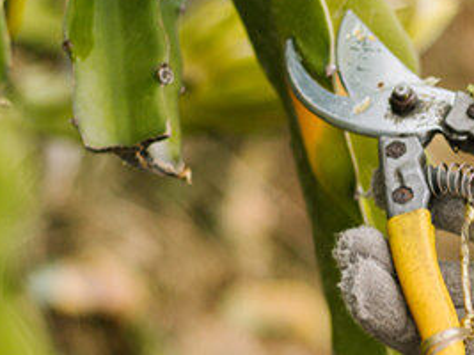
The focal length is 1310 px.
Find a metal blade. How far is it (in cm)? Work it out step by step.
Position in the image: (366, 105)
Edge pixels: (288, 80), (441, 123)
Apparent size = √((441 - 288)² + (123 - 80)²) = 159 px
Physical size ≈ 5.4 cm
Depth = focal length · physical size / apparent size = 1310 · 5.4 / 159 = 44.5 cm
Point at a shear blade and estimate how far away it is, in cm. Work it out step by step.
Position in the image: (368, 87)
Edge pixels: (286, 54), (444, 118)
Apparent size = √((444 - 286)² + (118 - 54)²) = 170 px
Physical size ≈ 5.8 cm
Depth = focal length · physical size / apparent size = 1310 · 5.8 / 170 = 44.7 cm
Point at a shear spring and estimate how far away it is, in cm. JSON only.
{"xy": [471, 185], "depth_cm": 41.6}
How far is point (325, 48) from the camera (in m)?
0.447
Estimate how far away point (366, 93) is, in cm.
44.5
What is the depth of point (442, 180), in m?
0.421
